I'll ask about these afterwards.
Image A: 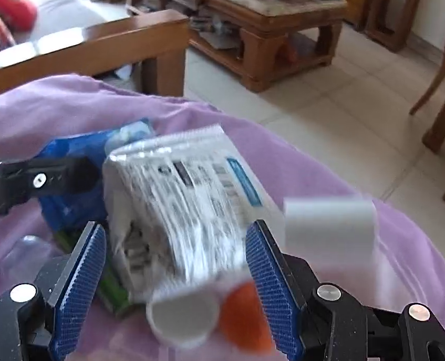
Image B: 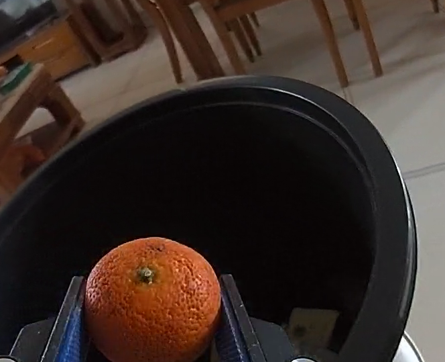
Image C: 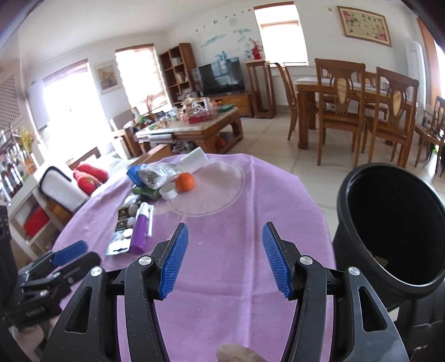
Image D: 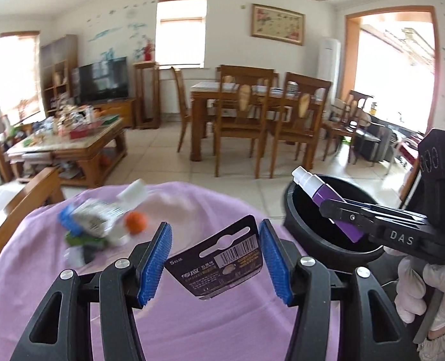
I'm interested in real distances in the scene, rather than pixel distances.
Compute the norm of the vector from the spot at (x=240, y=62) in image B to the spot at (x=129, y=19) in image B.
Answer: In the real scene, the spot at (x=240, y=62) in image B and the spot at (x=129, y=19) in image B are separated by 176.7 centimetres, point to point.
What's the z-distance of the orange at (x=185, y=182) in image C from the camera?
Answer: The z-distance from the camera to the orange at (x=185, y=182) in image C is 30.9 centimetres.
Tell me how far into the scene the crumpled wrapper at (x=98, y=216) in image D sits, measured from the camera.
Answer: The camera sees the crumpled wrapper at (x=98, y=216) in image D at a depth of 25.3 centimetres.
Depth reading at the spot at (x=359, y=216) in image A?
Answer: The depth of the spot at (x=359, y=216) in image A is 15.4 centimetres.
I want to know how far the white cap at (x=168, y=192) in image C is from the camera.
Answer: The picture puts the white cap at (x=168, y=192) in image C at a depth of 30.5 centimetres.
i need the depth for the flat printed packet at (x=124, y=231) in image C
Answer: The flat printed packet at (x=124, y=231) in image C sits 24.8 centimetres from the camera.
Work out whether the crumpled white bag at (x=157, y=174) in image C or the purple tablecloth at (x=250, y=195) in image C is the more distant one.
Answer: Between the crumpled white bag at (x=157, y=174) in image C and the purple tablecloth at (x=250, y=195) in image C, the greater distance from the camera belongs to the crumpled white bag.
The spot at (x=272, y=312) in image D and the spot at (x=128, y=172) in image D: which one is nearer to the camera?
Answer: Comparing how far the spot at (x=272, y=312) in image D and the spot at (x=128, y=172) in image D are from the camera, the nearer is the spot at (x=272, y=312) in image D.
